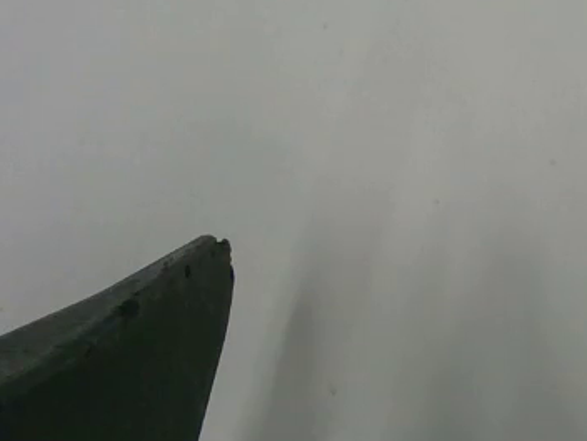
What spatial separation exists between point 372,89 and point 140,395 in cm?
15.0

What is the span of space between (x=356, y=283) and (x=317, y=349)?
0.85 inches

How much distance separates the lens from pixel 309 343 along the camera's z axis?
0.207 m

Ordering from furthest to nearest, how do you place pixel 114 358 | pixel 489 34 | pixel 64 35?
pixel 64 35, pixel 489 34, pixel 114 358

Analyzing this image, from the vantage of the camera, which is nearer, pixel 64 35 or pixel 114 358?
pixel 114 358

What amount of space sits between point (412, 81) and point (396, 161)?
31 millimetres

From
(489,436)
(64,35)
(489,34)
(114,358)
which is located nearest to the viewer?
(114,358)

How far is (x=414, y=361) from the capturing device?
0.654ft

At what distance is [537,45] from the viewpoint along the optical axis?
236 mm

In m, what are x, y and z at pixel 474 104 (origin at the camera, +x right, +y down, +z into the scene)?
(0.059, -0.038, 0.230)

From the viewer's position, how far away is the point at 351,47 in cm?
24.6

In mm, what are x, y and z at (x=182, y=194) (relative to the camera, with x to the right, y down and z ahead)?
(-32, -8, 232)

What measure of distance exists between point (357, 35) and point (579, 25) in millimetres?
79

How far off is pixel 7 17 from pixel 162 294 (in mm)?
189

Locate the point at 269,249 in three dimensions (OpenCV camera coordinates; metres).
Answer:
(-0.006, 0.008, 0.220)

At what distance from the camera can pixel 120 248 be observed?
228mm

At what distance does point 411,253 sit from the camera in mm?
212

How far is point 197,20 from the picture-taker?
0.260 meters

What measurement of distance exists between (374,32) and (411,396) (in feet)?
0.408

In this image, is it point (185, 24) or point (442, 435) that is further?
point (185, 24)

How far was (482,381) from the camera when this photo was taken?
0.194m

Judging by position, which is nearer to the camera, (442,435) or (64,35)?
(442,435)

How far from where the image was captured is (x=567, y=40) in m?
0.235
